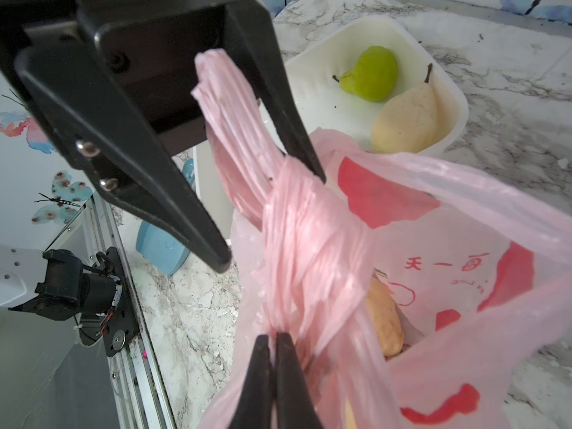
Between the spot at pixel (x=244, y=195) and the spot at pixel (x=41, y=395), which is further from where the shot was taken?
Looks like the spot at pixel (x=41, y=395).

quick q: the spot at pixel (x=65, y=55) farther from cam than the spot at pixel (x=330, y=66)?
No

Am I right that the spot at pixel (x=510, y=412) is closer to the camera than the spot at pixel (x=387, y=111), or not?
Yes

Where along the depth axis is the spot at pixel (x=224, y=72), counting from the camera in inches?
3.3 inches.

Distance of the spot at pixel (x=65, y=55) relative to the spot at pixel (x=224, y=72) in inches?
That's roughly 1.8 inches.

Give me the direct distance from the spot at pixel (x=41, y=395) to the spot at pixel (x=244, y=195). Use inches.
25.9 inches

